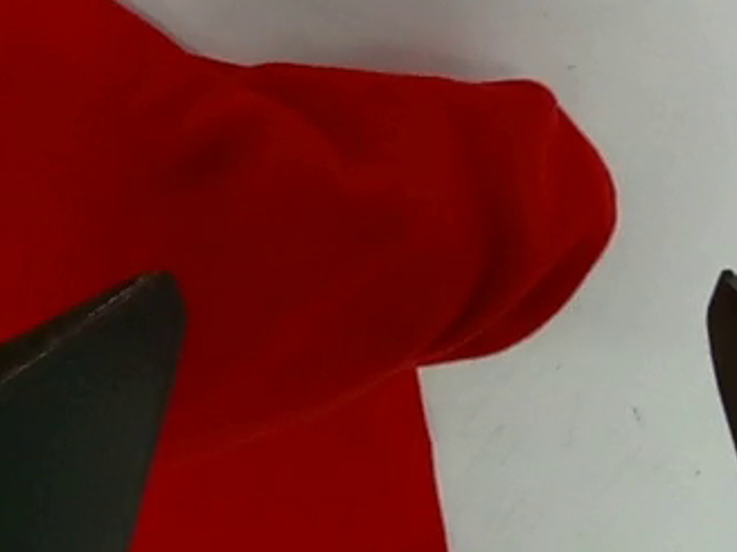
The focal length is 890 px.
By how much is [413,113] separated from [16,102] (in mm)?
87

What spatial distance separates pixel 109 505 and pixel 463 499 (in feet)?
0.590

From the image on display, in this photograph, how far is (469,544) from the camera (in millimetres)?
300

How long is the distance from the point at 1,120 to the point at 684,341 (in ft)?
0.712

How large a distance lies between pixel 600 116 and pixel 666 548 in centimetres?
18.3

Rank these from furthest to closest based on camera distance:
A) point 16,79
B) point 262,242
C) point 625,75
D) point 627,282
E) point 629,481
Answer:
1. point 629,481
2. point 627,282
3. point 625,75
4. point 262,242
5. point 16,79

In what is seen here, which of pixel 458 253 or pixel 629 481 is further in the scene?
pixel 629 481

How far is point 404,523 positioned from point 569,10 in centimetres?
16.2

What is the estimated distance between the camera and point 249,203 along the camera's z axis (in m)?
0.207

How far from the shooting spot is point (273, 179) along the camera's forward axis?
0.206m

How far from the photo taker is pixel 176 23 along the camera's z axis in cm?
19.2

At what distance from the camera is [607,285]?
270 mm

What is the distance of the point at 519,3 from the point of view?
0.713ft

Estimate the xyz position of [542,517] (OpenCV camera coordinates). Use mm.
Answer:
(59, 81, 307)

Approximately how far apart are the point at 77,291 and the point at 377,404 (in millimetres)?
91

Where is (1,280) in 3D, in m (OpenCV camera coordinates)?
(-0.081, 0.000, 0.204)

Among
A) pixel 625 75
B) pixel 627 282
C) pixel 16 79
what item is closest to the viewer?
pixel 16 79

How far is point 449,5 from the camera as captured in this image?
0.211m

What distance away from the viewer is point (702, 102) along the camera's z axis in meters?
0.251

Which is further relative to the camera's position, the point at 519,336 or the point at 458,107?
the point at 519,336

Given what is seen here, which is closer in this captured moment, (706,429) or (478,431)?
(478,431)

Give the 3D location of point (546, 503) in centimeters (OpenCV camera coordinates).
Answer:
(6.0, 7.6, 30.4)

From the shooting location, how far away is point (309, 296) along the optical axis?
8.61 inches
